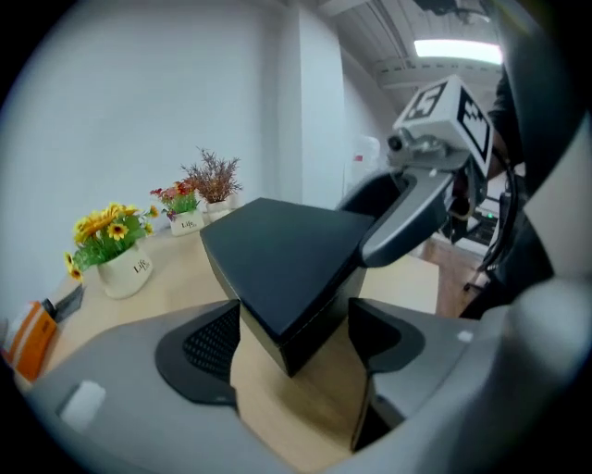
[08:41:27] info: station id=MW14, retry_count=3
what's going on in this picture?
a gripper is reaching toward a dark box on a light wooden table, with another gripper at the box's far side and some potted flowers by a white wall.

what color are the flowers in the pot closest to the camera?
mostly yellow

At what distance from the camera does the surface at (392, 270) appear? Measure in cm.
24.6

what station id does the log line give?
the station id is MW14.

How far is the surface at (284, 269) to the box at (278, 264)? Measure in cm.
0.6

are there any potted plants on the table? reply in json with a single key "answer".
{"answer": "yes"}

